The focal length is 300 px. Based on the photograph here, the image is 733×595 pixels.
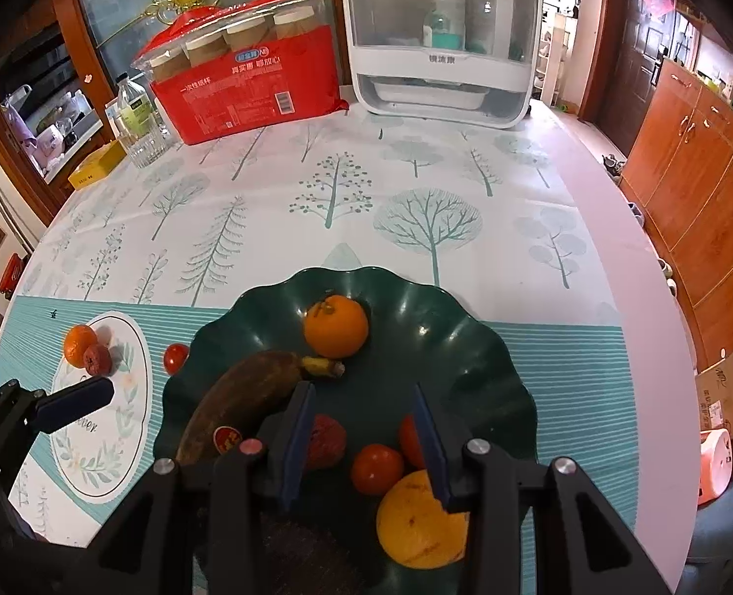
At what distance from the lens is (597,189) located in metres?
0.288

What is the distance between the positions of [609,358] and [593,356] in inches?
0.74

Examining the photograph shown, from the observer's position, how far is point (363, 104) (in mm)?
376

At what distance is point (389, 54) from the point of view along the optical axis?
0.285 meters

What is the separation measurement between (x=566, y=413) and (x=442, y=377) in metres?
0.099

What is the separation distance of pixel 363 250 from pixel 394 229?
3.5 centimetres

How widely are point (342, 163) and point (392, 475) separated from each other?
0.312 meters

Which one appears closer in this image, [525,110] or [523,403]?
[523,403]

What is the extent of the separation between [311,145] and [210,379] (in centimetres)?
31.0

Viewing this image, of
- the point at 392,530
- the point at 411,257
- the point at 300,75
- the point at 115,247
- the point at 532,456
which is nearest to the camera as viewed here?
the point at 392,530

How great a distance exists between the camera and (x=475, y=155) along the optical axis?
1.049ft

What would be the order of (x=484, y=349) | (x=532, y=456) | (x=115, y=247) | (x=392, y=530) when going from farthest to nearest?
(x=115, y=247) > (x=484, y=349) > (x=532, y=456) > (x=392, y=530)

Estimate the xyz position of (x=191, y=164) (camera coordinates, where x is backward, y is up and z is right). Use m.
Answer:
(-0.376, 0.209, -0.270)

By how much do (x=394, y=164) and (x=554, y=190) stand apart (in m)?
0.189

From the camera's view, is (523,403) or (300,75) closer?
(523,403)

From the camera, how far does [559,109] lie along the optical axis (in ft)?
6.715

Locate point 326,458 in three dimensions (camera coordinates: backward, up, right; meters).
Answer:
(-0.141, -0.084, -0.021)

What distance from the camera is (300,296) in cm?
20.6

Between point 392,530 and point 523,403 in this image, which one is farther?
point 523,403

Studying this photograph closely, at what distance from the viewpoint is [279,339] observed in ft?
0.659

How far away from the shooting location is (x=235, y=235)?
0.276 metres

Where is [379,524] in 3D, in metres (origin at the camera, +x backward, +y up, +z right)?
(-0.117, -0.111, 0.007)

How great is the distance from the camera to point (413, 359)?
0.186 m
